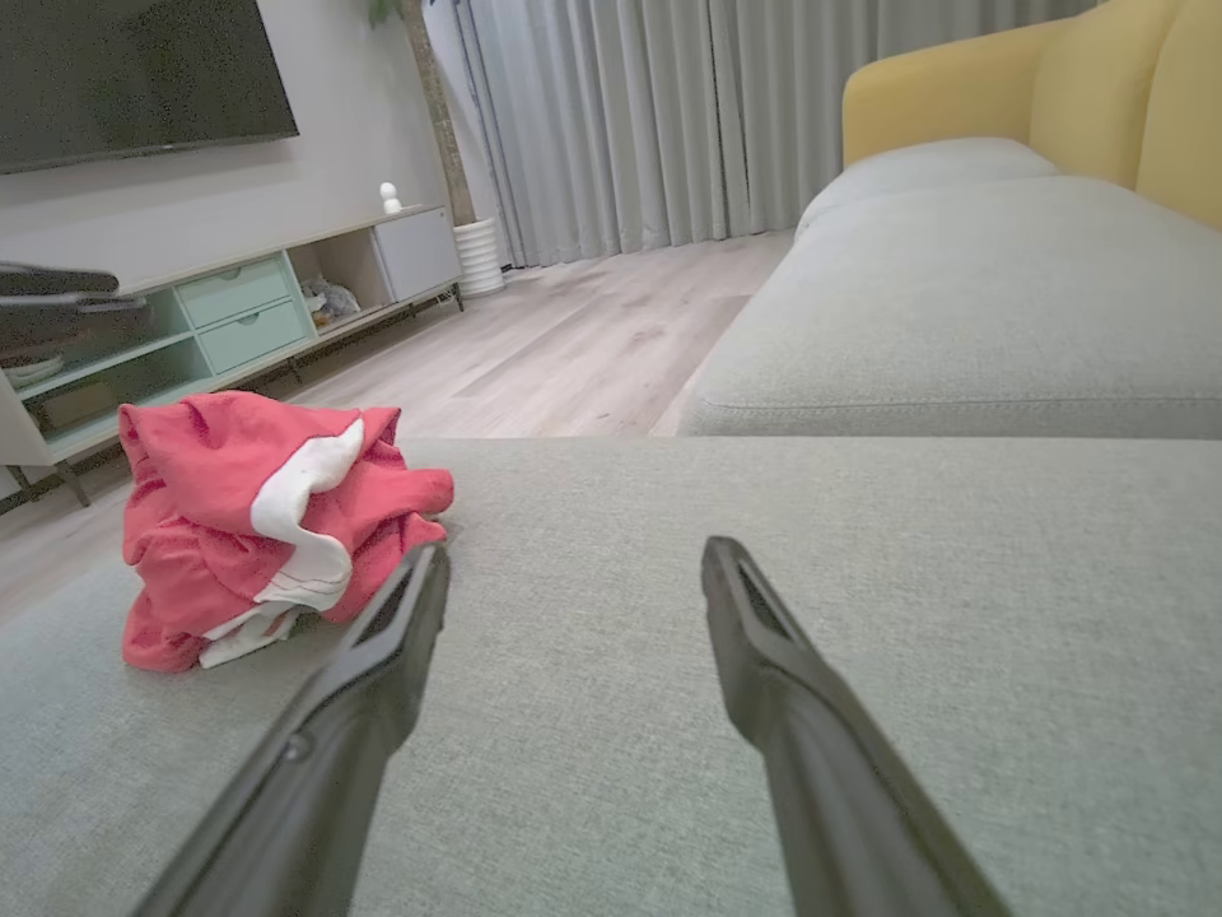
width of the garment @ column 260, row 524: 11.4 centimeters
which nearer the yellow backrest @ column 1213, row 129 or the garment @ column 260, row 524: the garment
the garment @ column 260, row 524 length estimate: 16.1 centimeters
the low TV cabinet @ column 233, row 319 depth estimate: 208.7 centimeters
